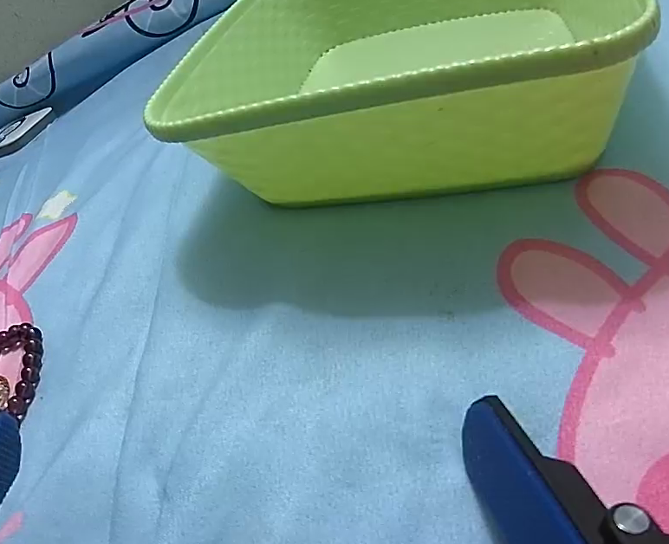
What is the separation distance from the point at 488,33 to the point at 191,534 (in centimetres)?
23.9

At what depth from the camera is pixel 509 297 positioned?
0.454 feet

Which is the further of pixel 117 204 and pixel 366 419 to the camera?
pixel 117 204

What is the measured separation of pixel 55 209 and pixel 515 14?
272mm

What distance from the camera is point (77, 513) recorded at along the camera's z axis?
0.132 m

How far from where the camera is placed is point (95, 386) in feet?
0.548

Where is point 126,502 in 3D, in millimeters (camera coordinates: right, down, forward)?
(-56, 66, 131)

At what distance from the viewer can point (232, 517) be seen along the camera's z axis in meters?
0.120

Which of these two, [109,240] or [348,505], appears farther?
[109,240]

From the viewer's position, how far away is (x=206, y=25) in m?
0.375

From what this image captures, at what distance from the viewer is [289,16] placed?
0.862 feet

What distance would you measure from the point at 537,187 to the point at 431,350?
0.215ft

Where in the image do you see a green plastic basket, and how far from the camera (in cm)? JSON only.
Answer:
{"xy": [414, 103], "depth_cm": 13.2}

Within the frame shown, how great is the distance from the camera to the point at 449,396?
126 mm

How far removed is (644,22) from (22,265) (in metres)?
0.285

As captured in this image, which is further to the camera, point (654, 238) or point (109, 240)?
point (109, 240)

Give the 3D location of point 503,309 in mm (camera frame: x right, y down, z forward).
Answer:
(45, 10, 136)

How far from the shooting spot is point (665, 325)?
0.115 metres
